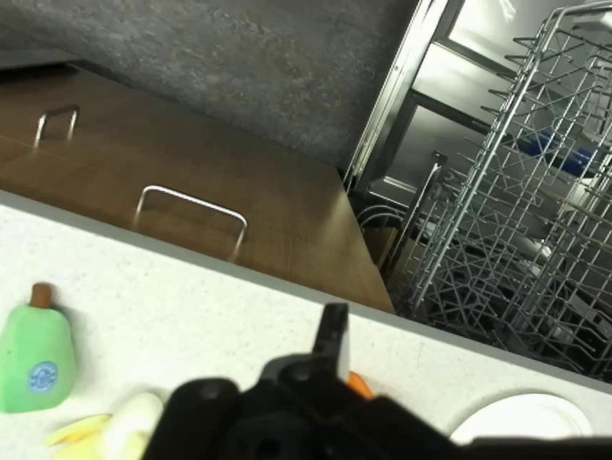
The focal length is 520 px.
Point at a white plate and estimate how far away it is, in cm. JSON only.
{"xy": [541, 416], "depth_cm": 56.6}
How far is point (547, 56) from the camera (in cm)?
60.6
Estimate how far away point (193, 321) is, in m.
0.46
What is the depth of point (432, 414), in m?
0.54
